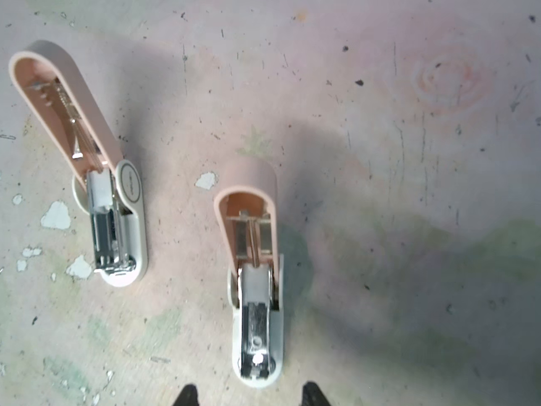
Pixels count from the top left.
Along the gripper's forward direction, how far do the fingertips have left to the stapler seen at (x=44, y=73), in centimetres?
7.6

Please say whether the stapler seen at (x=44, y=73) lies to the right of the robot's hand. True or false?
false

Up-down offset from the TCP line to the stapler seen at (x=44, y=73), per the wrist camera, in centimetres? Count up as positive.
9.1

